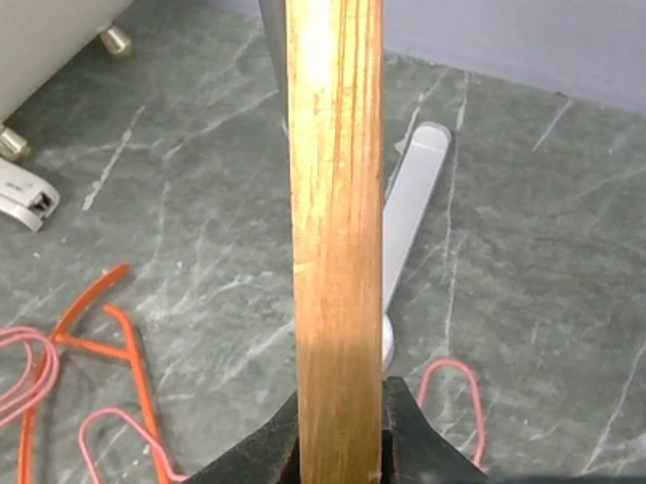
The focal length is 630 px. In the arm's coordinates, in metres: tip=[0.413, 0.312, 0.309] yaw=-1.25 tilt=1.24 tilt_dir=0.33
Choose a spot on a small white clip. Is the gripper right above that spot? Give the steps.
Small white clip: pixel (5, 186)
Going straight down, the gripper lands at: (369, 380)
Offset right in the picture: about -0.288 m
Offset up in the picture: about 0.217 m
Picture right, in the arm's axes = (cos(yaw), sin(yaw)) = (cos(-1.25), sin(-1.25)) = (0.315, -0.949)
Picture up, in the arm's axes = (-sin(yaw), cos(yaw)) = (0.949, 0.315)
Move = offset right * picture right + offset up * picture up = -0.288 * (0.315, -0.949) + 0.217 * (0.949, 0.315) = (0.115, 0.342) m
New position = tip + move = (0.413, 0.312) + (0.115, 0.342) = (0.528, 0.654) m
Length of the move = sqrt(0.115^2 + 0.342^2) = 0.361 m
Lined up (within 0.02 m)? 0.361 >= 0.02, so no
